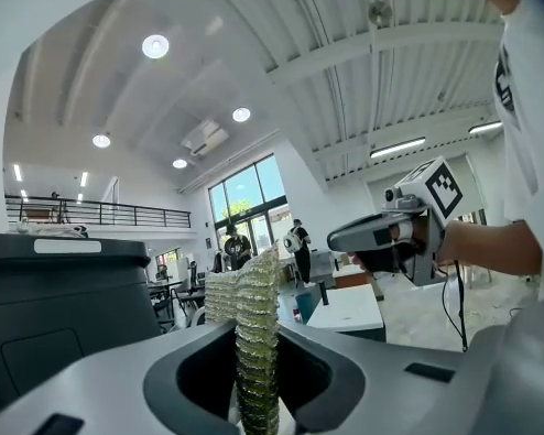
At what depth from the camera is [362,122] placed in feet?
8.07

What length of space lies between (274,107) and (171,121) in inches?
169.86

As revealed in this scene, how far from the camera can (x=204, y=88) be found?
11.643 feet

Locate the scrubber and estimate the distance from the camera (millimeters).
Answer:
[254, 351], 70 millimeters

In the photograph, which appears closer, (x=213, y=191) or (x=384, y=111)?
(x=384, y=111)

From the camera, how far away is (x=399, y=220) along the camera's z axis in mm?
181

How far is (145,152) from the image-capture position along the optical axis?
478.1 centimetres

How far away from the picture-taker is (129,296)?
0.28m

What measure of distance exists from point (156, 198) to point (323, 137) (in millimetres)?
5924

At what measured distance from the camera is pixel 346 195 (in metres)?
4.56

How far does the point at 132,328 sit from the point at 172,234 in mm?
6448

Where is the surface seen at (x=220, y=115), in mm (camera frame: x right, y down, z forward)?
(-1454, -3122, 4517)

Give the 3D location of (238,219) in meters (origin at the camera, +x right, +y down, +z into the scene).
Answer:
(-1.219, 0.069, 5.953)

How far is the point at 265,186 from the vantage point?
18.559 feet

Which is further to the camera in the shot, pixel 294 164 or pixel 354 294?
pixel 294 164

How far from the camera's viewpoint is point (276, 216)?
214.78 inches

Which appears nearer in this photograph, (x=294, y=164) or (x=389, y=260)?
(x=389, y=260)

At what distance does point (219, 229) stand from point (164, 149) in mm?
3617
